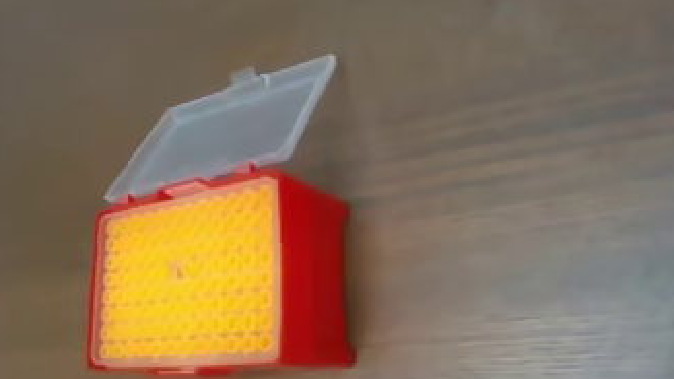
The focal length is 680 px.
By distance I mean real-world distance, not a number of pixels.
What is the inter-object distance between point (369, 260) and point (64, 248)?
24.1 centimetres

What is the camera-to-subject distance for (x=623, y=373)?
10.19 inches

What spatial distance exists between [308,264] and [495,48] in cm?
13.0

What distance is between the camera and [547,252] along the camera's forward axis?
0.933 ft

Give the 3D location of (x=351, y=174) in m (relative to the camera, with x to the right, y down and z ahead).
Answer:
(0.006, -0.007, 0.342)

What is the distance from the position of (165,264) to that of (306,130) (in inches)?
4.13

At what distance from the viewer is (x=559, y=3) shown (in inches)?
12.17

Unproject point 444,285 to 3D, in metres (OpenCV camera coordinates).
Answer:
(0.046, 0.042, 0.302)

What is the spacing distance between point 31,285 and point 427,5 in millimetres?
329

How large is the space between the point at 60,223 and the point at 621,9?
36.4 centimetres

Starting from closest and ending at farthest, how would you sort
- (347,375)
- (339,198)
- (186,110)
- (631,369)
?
(631,369)
(347,375)
(339,198)
(186,110)

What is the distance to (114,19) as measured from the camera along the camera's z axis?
0.48 m

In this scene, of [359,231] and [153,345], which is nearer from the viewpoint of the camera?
[153,345]

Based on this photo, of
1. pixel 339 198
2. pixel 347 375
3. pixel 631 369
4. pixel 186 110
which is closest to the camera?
pixel 631 369

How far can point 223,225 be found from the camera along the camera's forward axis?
0.994 ft

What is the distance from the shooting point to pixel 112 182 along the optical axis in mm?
441

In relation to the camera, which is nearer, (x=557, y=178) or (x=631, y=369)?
(x=631, y=369)

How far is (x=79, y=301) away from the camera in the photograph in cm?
42.9

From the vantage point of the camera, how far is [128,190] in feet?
1.23

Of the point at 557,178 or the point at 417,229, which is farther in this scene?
the point at 417,229

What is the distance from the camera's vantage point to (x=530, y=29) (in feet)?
1.02

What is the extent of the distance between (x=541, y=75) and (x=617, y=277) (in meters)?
0.09

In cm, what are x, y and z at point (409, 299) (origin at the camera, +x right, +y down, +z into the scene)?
(3.2, 5.0, 30.9)
